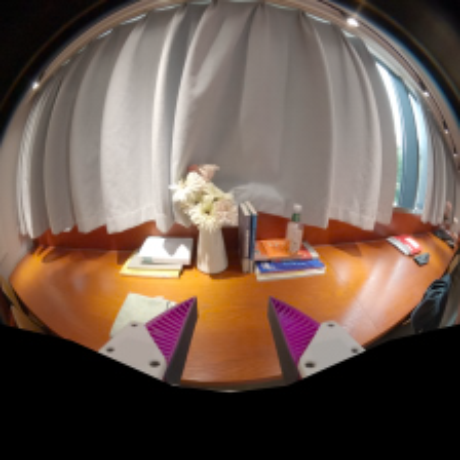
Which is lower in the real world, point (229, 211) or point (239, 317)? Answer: point (239, 317)
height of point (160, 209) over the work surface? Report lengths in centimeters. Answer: 26.2 cm
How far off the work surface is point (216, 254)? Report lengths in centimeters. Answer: 7.7 cm
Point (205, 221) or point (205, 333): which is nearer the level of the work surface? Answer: point (205, 333)
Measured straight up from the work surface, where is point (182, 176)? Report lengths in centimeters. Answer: 36.8 cm
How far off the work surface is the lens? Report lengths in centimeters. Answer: 44.3 cm
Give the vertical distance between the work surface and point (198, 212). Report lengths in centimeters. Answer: 26.4 cm
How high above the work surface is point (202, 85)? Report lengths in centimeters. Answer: 70.0 cm
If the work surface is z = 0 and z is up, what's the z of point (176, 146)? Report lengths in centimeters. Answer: 47.5 cm
